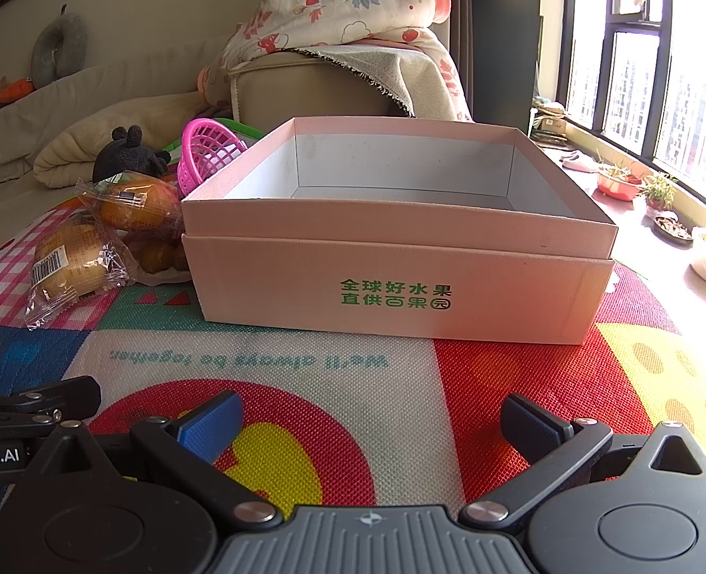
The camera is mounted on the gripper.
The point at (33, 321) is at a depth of 180 mm.
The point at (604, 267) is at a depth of 147 mm.
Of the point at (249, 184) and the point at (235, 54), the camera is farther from the point at (235, 54).
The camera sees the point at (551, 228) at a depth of 144 mm.
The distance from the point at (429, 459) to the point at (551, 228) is 102 mm.
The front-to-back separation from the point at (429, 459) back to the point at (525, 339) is 44 mm.
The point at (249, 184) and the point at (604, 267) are 202 mm apart.
